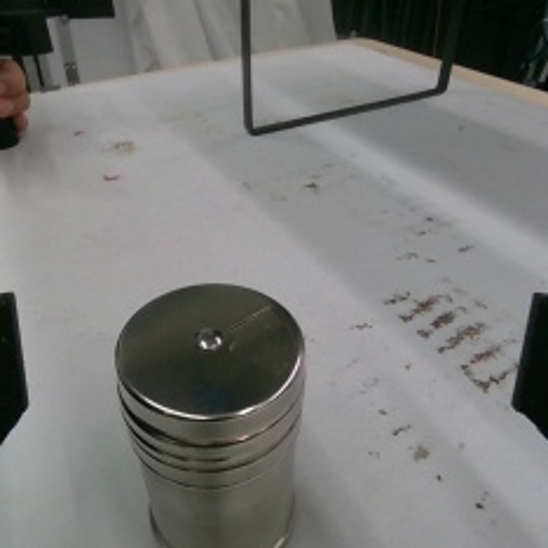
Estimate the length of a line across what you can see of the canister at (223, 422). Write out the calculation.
Actual size ≈ 3.6 cm
Endpoints: (125, 422), (298, 422)
Size in pixels = 298 − 125 = 173 px
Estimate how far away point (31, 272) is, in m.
0.27
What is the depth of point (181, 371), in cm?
10.3
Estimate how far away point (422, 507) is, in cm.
15.8
